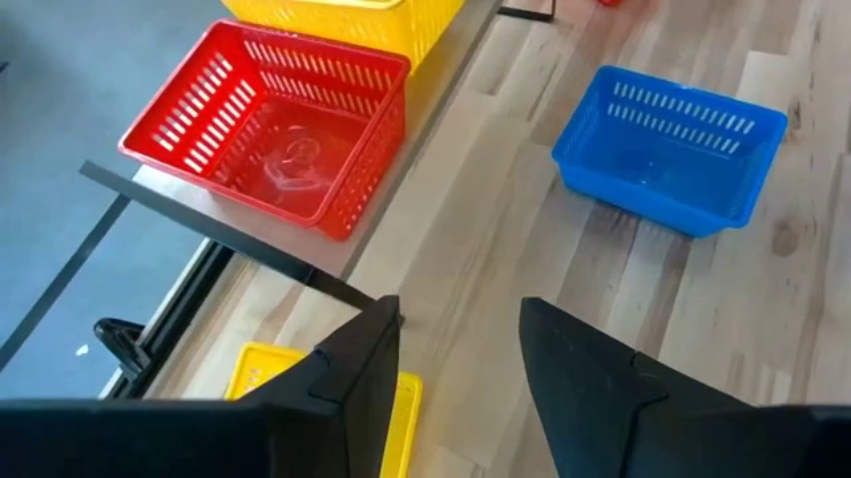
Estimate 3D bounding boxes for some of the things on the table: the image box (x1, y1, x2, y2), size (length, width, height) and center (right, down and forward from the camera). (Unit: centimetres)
1. blue plastic basket: [553, 66, 787, 236]; [15.7, 11.8, 5.5]; [20.6, -7.4, 38.4] cm

